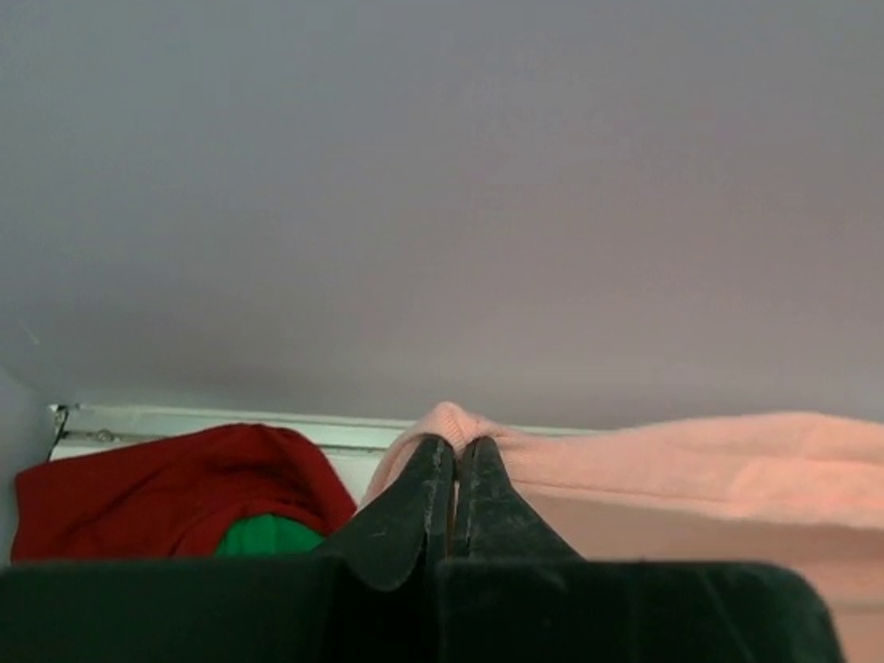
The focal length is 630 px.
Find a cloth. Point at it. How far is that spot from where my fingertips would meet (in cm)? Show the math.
Where the fingertips would meet: at (465, 441), depth ≈ 14.9 cm
Cloth: at (162, 498), depth ≈ 51.7 cm
Ahead = object depth - fingertip depth = 51.7 - 14.9 = 36.8 cm
Right of the fingertips ≈ -26.6 cm
Down from the fingertips ≈ 8.9 cm
Distance = √(ahead² + right² + down²) = √(36.8² + (-26.6)² + 8.9²) = 46.3 cm
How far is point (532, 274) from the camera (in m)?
0.419
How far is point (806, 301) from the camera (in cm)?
44.4
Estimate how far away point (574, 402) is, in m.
0.580
